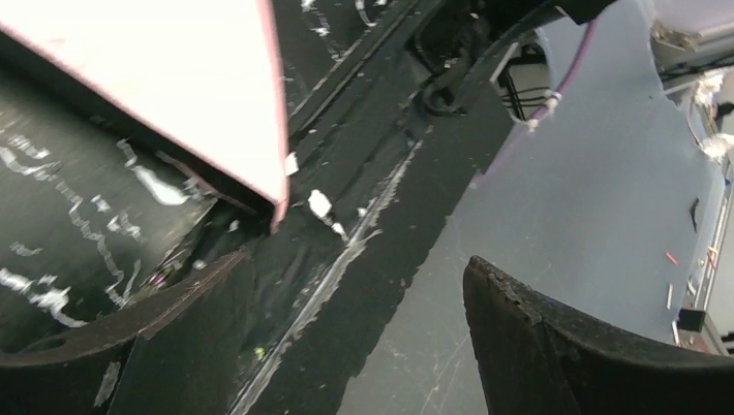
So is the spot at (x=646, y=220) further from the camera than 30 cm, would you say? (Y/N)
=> Y
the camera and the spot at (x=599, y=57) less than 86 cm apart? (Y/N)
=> Y
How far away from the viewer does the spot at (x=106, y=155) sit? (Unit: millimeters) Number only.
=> 196
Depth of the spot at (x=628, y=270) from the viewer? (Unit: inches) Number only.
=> 18.9
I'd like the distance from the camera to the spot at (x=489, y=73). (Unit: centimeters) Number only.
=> 35.2
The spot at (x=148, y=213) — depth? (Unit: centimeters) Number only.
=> 20.4
